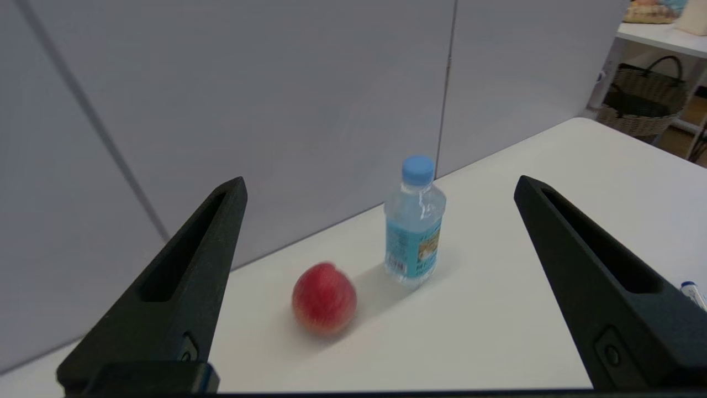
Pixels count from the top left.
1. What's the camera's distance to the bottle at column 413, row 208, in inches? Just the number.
15
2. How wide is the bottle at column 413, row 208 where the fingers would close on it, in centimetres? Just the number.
6
